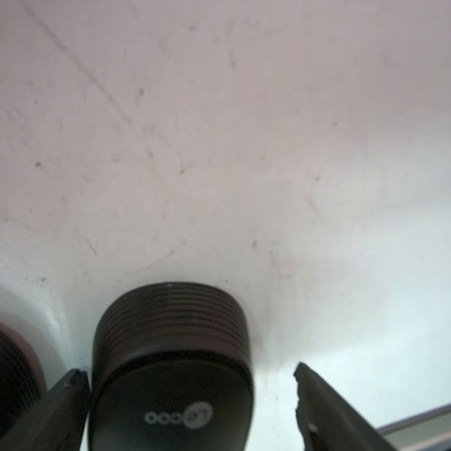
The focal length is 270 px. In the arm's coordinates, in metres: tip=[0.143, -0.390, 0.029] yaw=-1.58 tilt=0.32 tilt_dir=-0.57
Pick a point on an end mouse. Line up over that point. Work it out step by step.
End mouse: at (172, 380)
Where the gripper would land: (188, 385)
Offset right in the image: about -0.006 m
Offset up in the image: about 0.009 m
Image right, in the arm's axes = (cos(yaw), sin(yaw)) = (cos(-1.58), sin(-1.58)) = (-0.009, -1.000)
Image up, in the arm's axes = (-sin(yaw), cos(yaw)) = (1.000, -0.009)
Move = offset right * image right + offset up * image up = -0.006 * (-0.009, -1.000) + 0.009 * (1.000, -0.009) = (0.009, 0.006) m
Target = tip + move = (0.143, -0.390) + (0.009, 0.006) = (0.152, -0.384) m
Length of the move = sqrt(0.009^2 + 0.006^2) = 0.011 m
Lined up to begin with (within 0.02 m)? 0.011 < 0.02, so yes
